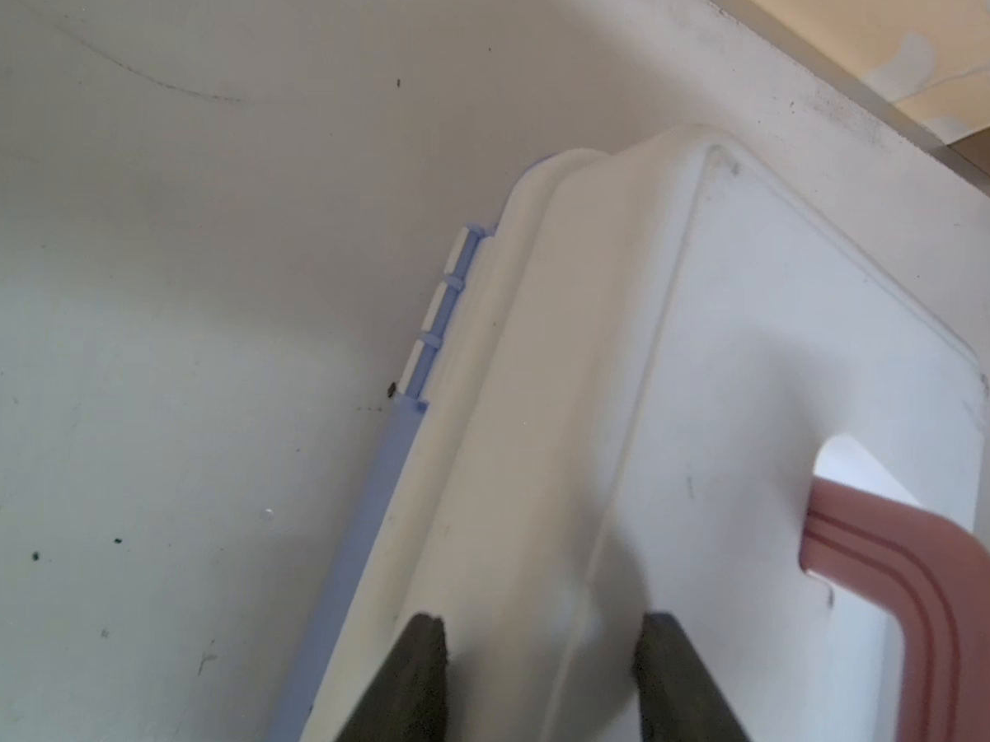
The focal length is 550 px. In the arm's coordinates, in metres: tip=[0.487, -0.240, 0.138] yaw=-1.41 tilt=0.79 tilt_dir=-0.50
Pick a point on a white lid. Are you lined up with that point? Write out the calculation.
White lid: at (739, 353)
Where the gripper would land if lowered straight down: (538, 652)
Gap right in the picture ≈ 0.034 m
Gap up in the picture ≈ 0.048 m
Picture right, in the arm's axes = (cos(yaw), sin(yaw)) = (cos(-1.41), sin(-1.41)) = (0.160, -0.987)
Picture up, in the arm's axes = (-sin(yaw), cos(yaw)) = (0.987, 0.160)
Move = gap right · picture right + gap up · picture up = 0.034 · (0.160, -0.987) + 0.048 · (0.987, 0.160) = (0.053, -0.026) m
Goal = tip + move = (0.487, -0.240) + (0.053, -0.026) = (0.540, -0.266) m
Distance to move = √(0.053² + (-0.026)²) = 0.059 m
Lined up (within 0.02 m)? 0.059 ≥ 0.02, so no
